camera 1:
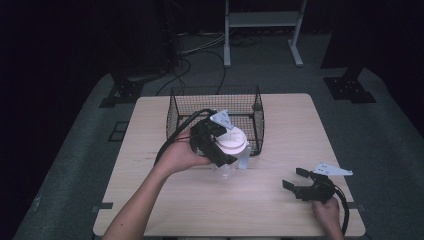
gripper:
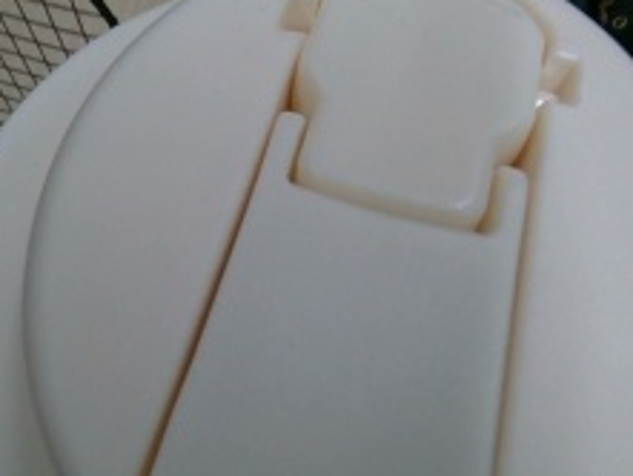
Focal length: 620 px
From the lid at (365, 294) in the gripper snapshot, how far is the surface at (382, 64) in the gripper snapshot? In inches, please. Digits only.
1.1

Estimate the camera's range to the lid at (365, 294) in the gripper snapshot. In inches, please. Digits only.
2.3

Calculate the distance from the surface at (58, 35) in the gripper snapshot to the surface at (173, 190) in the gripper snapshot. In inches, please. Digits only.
14.0

